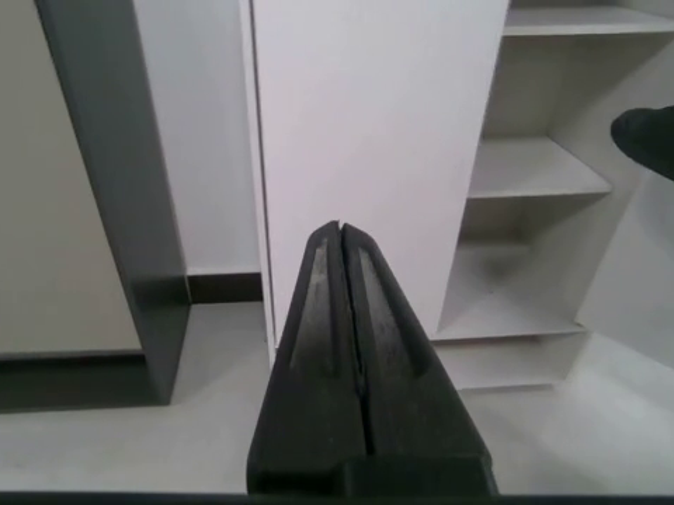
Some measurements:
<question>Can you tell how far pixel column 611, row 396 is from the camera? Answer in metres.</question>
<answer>0.926 metres.</answer>
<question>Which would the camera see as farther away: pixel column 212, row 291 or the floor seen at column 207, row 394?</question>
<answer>Pixel column 212, row 291.</answer>
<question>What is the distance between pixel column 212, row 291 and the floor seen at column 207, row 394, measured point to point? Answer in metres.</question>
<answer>0.268 metres.</answer>
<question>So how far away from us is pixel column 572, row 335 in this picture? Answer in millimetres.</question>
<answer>882 millimetres.</answer>
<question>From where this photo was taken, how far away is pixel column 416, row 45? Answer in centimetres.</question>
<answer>52.6 centimetres.</answer>
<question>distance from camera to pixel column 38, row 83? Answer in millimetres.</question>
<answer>485 millimetres.</answer>
